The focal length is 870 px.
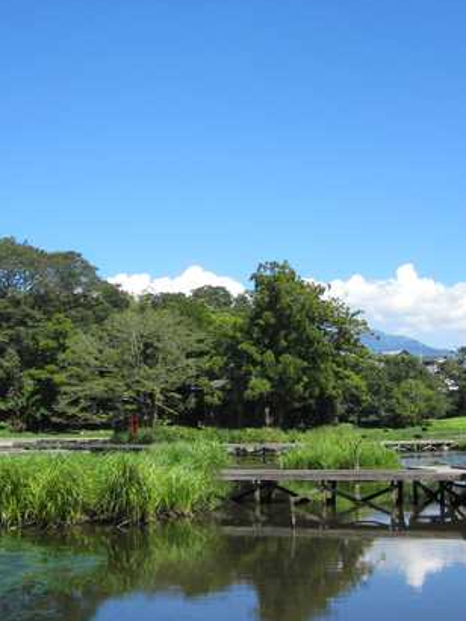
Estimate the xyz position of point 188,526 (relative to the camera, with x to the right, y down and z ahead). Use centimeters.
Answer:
(-105, 509, 2047)

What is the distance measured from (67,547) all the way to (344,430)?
95.5ft

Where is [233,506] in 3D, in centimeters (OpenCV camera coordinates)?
(2, 574, 2544)

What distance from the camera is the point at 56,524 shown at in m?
19.2

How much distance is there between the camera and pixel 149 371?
44.3 metres

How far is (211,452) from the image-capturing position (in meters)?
25.9

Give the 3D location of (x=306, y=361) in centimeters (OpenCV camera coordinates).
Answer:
(430, 298, 5110)

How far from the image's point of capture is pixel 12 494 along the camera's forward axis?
19138mm

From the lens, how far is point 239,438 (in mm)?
45689

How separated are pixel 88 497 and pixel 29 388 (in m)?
45.0

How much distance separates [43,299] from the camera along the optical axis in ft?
238

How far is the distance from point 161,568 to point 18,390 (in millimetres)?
51097

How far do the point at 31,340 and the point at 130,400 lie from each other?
22223mm

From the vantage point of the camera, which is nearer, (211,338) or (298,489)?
(298,489)

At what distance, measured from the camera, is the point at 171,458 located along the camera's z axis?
24.7 meters

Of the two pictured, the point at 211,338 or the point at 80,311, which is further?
the point at 80,311

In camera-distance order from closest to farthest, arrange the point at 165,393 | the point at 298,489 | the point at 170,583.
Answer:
the point at 170,583 < the point at 298,489 < the point at 165,393

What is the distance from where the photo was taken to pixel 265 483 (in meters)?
26.5

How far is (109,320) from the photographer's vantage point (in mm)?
49845

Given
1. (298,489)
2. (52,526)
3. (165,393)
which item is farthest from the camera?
(165,393)

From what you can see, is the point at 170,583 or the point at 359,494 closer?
the point at 170,583

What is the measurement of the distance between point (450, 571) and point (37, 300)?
199ft

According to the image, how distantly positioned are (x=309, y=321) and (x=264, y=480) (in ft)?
90.5
